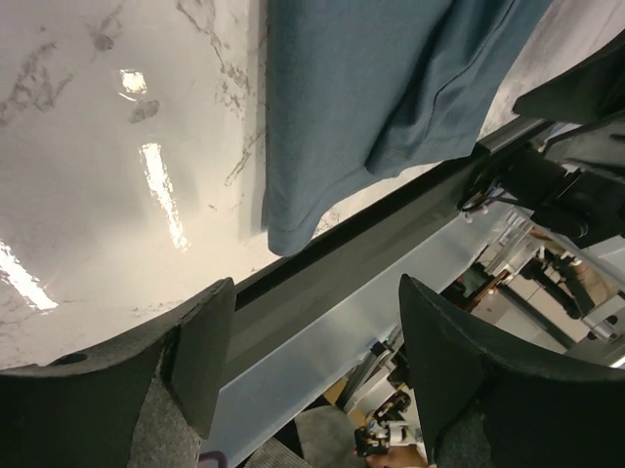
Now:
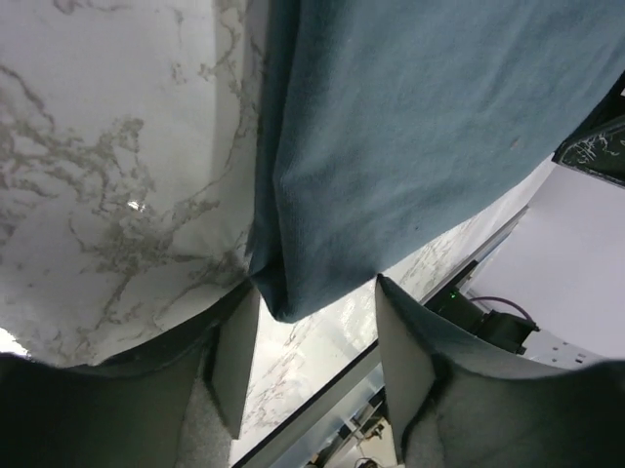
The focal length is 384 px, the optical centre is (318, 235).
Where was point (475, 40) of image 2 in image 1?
out of view
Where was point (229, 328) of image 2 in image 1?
on the gripper
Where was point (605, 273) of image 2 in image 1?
out of view
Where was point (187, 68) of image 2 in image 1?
out of view
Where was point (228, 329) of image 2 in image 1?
on the gripper
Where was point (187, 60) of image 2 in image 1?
out of view
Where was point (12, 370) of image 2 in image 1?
on the gripper
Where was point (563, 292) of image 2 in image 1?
out of view
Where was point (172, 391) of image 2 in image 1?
on the gripper
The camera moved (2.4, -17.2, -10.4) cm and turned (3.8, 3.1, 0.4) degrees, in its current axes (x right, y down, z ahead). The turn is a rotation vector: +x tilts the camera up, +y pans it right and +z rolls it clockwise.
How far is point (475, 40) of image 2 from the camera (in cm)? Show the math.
In image 1: out of view, so can't triangulate
Estimated depth ≈ 11.2 cm
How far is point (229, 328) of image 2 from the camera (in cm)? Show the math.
In image 1: it moves with the camera, so can't triangulate
Estimated depth ≈ 9.9 cm
